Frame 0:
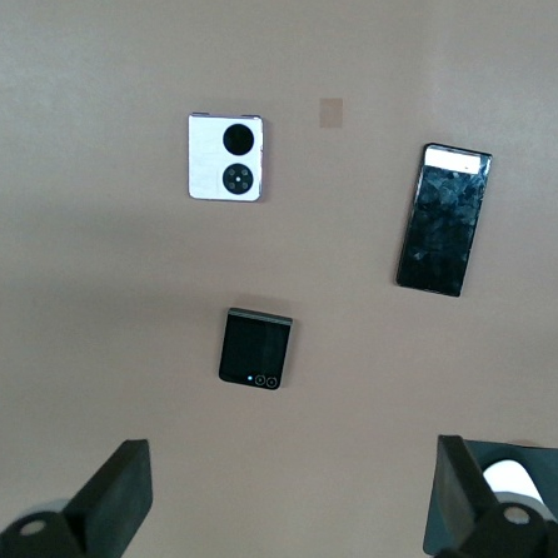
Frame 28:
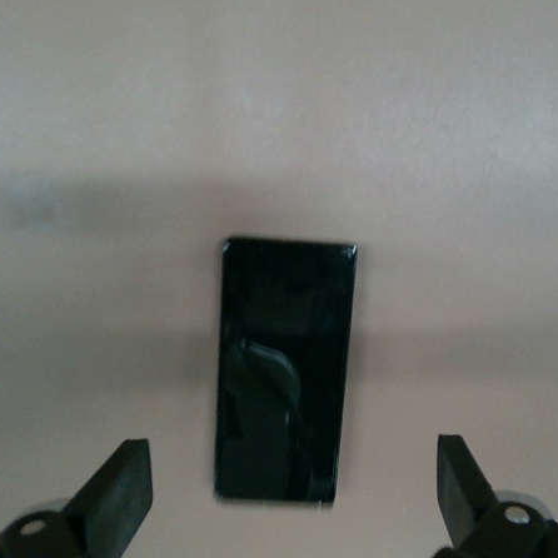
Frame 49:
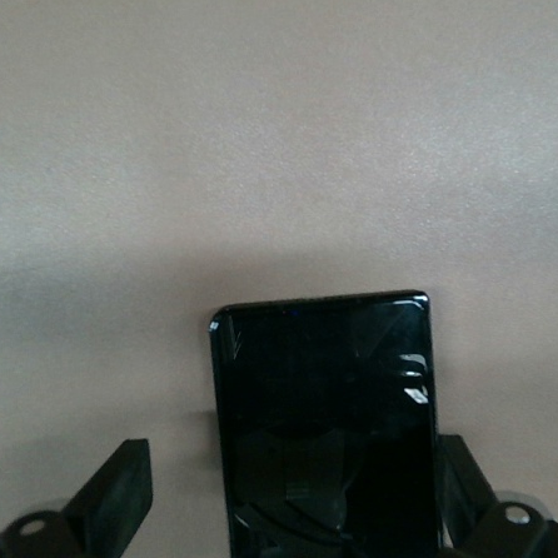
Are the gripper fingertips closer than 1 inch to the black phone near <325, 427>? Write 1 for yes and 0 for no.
1
